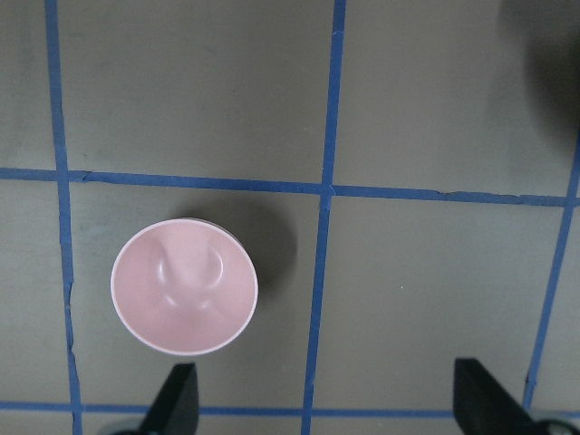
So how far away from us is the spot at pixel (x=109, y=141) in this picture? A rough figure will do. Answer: 36 centimeters from the camera.
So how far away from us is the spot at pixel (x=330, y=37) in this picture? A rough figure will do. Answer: 35 centimeters from the camera.
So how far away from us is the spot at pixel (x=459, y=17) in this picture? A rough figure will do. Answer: 35 centimeters from the camera.
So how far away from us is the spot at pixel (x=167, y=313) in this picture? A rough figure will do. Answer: 38 centimeters from the camera.
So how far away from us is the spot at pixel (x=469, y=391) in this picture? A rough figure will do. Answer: 13 centimeters from the camera.
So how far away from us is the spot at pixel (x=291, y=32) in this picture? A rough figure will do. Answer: 35 centimeters from the camera.
